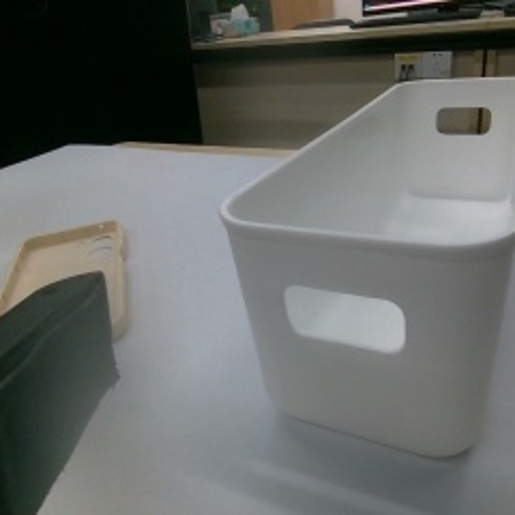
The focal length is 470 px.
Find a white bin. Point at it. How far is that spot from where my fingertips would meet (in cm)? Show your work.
Where the fingertips would meet: at (327, 292), depth ≈ 11.2 cm
White bin: at (333, 273), depth ≈ 14.4 cm
Ahead = object depth - fingertip depth = 14.4 - 11.2 = 3.2 cm
Right of the fingertips ≈ 0.4 cm
Down from the fingertips ≈ -0.3 cm
Total distance = √(ahead² + right² + down²) = √(3.2² + 0.4² + (-0.3)²) = 3.2 cm
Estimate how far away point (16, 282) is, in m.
0.34
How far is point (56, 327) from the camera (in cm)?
7.0
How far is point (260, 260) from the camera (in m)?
0.15
